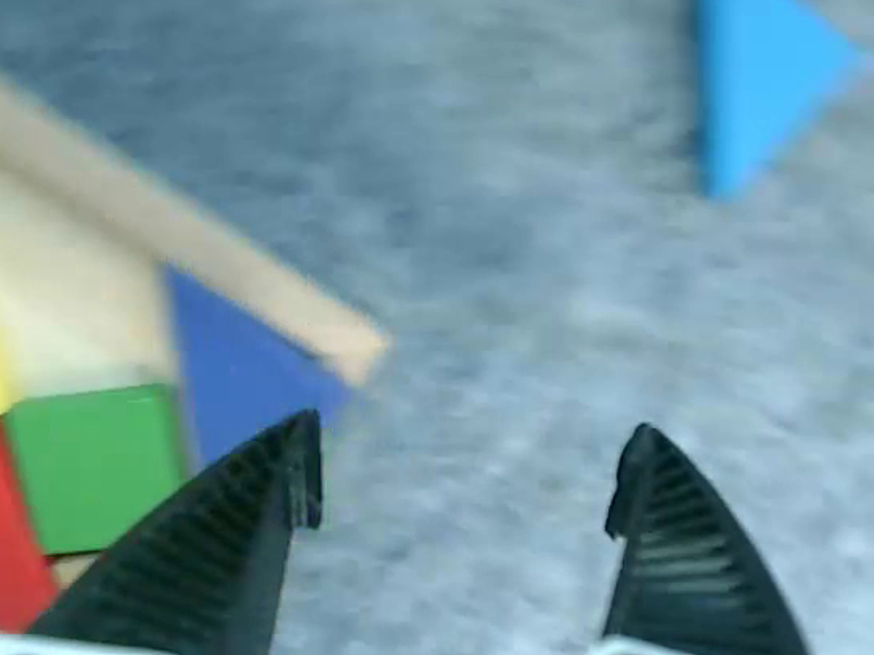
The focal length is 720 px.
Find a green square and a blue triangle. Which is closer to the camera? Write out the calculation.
Green square: pixel (98, 459), depth ~ 15.8 cm
Blue triangle: pixel (775, 61), depth ~ 13.1 cm
Comparison: 13.1 < 15.8
Closer: blue triangle
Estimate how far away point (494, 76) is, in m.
0.142
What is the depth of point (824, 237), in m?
0.147
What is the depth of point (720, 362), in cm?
15.5
